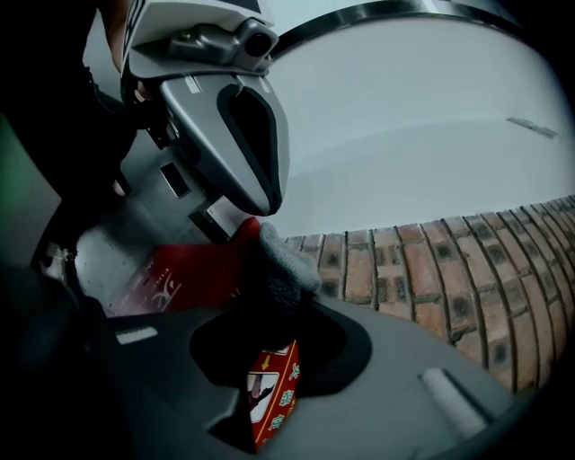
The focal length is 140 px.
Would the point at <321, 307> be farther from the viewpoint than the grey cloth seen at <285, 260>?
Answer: No.
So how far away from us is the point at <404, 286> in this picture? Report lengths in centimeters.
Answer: Around 17.4 centimeters.
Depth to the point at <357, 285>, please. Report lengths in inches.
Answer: Around 8.7 inches.
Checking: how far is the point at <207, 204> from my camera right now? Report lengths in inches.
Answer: Around 20.8 inches.
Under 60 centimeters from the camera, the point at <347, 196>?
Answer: Yes.
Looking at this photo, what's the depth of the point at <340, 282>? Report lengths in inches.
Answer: Around 9.5 inches.
